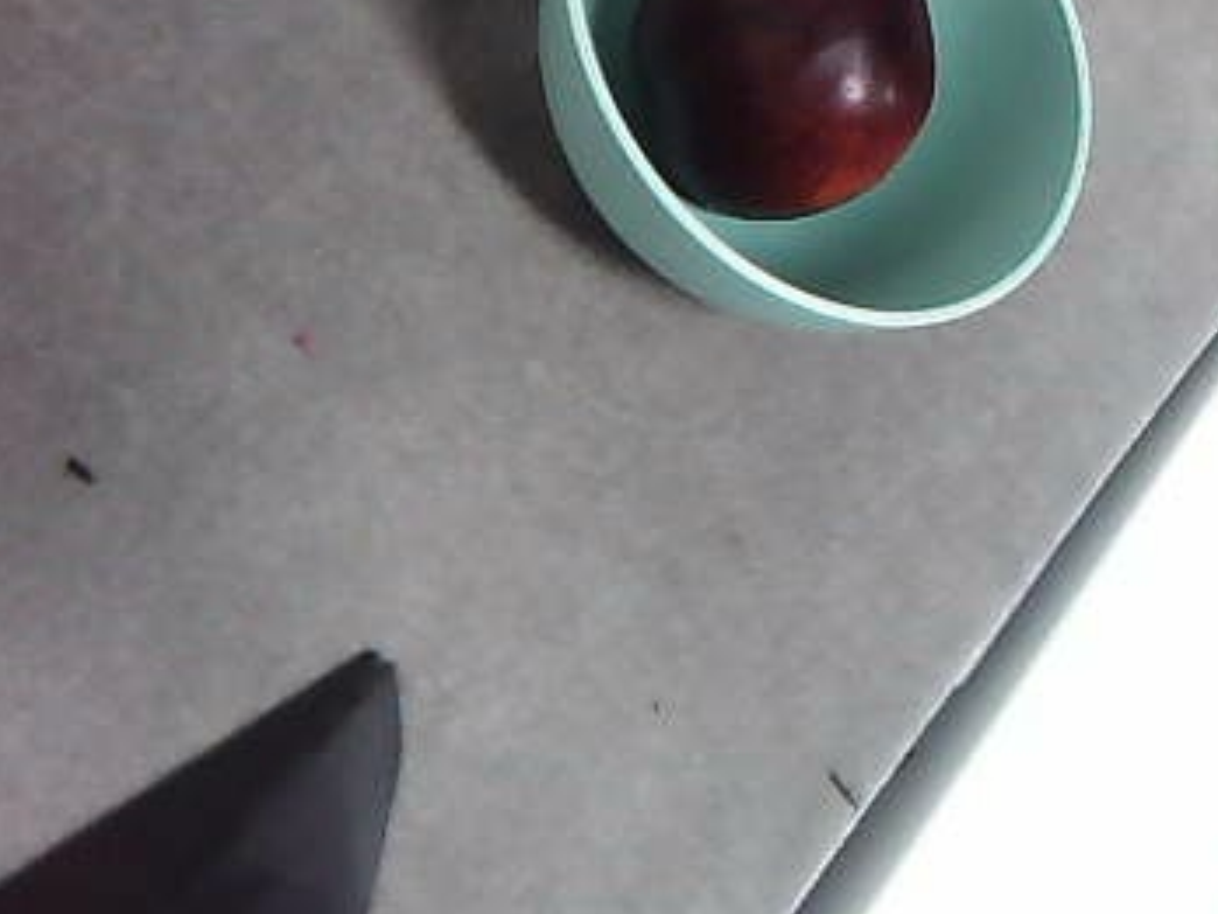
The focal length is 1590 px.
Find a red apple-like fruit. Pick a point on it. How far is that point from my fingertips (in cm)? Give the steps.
Where the fingertips would meet: pixel (858, 689), depth: about 12.3 cm
Red apple-like fruit: pixel (785, 43), depth: about 30.1 cm
Ahead = object depth - fingertip depth = 30.1 - 12.3 = 17.8 cm
Right of the fingertips: about -1.2 cm
Down from the fingertips: about -8.0 cm
Distance = sqrt(ahead^2 + right^2 + down^2) = sqrt(17.8^2 + (-1.2)^2 + (-8.0)^2) = 19.6 cm
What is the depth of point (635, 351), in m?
0.33
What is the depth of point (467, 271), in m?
0.31
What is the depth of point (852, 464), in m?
0.35
